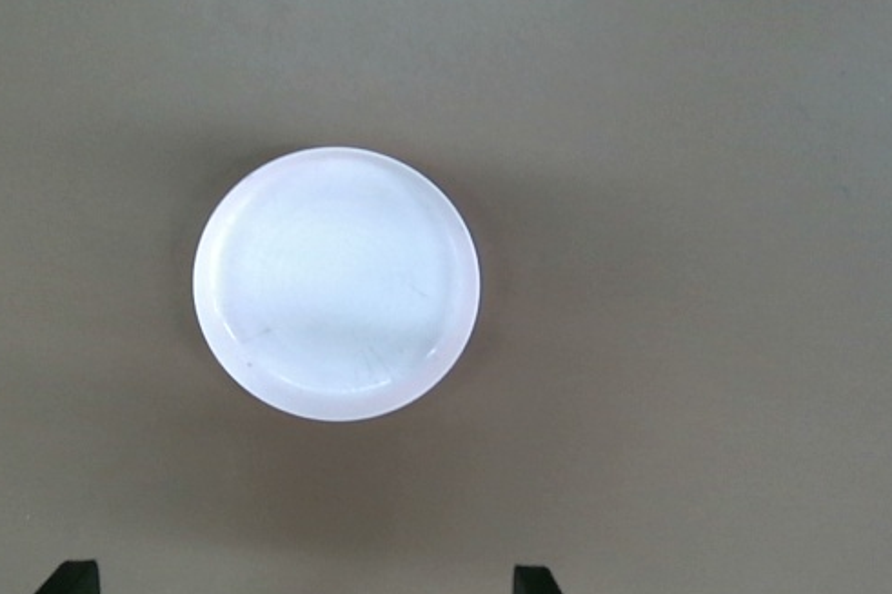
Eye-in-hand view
<question>Current distance from fingertips to the pink plate at pixel (336,284)?</question>
<answer>I estimate 12.5 inches.</answer>
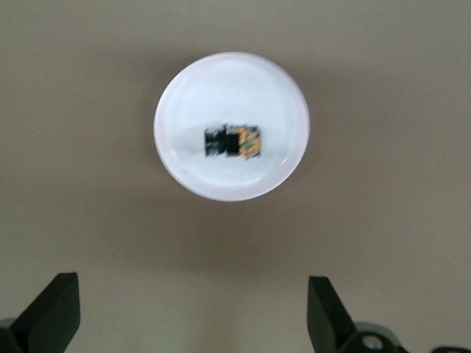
<question>Current distance from fingertips to the switch at pixel (237,142)?</question>
<answer>I estimate 12.1 inches.</answer>
